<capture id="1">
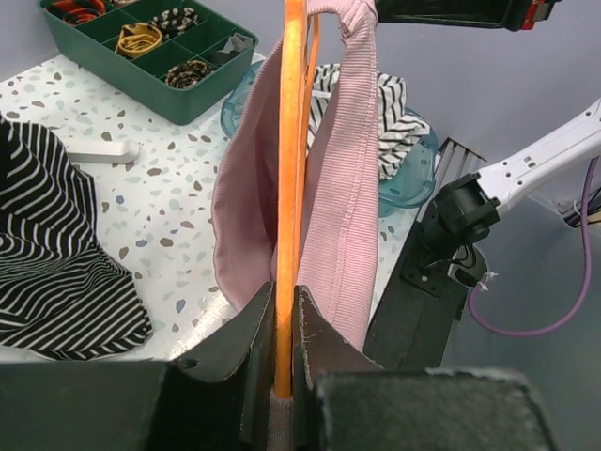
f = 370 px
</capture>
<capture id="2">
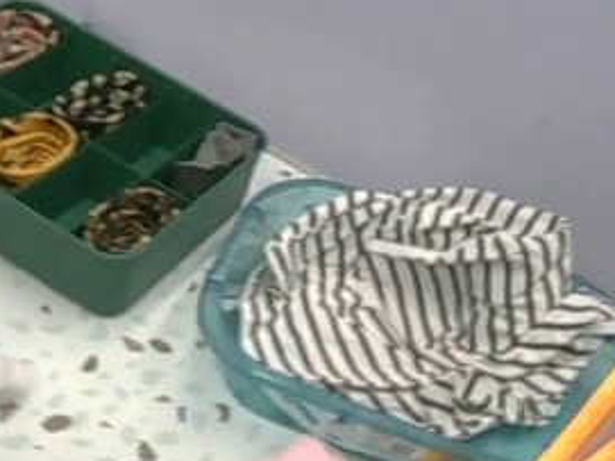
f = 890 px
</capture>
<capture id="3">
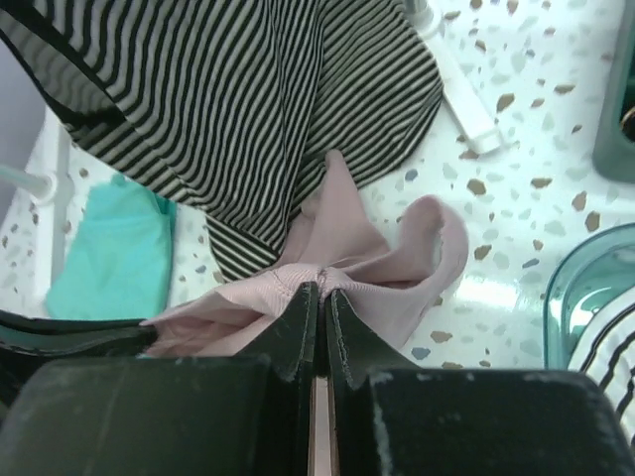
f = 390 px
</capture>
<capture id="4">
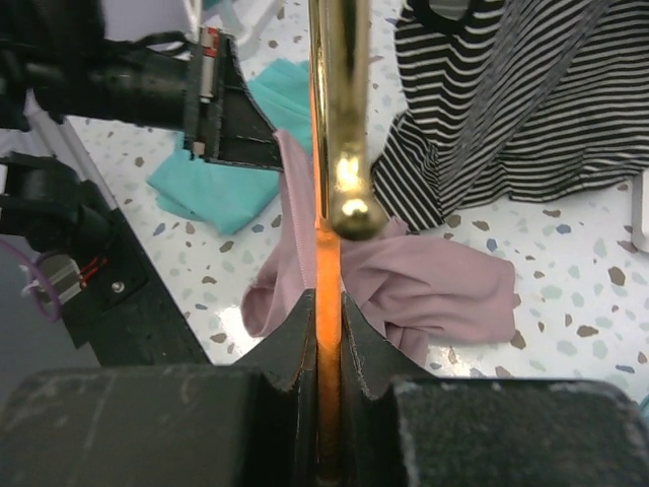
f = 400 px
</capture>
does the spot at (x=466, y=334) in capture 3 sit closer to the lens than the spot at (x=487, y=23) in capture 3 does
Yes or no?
Yes.
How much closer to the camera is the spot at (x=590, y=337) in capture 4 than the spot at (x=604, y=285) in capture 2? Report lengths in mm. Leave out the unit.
518
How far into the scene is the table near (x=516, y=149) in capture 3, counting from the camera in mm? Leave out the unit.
412
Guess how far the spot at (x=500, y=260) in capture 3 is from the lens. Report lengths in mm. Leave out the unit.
393
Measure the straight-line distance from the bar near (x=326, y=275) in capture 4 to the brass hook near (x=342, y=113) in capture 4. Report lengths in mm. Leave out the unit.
44
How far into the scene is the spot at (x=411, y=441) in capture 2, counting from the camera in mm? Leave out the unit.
632
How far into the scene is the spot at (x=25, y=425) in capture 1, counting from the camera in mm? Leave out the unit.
30
